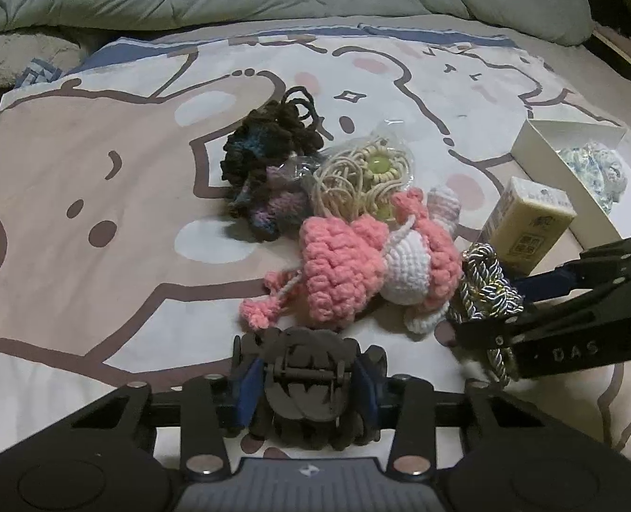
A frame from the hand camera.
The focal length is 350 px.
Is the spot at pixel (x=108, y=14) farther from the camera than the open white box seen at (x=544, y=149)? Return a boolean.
True
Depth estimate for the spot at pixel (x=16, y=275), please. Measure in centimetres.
20.1 cm
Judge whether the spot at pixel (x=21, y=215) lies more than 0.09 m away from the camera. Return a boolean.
True
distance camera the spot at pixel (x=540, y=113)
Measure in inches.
16.7 in
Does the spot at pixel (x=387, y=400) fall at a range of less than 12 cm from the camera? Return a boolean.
True
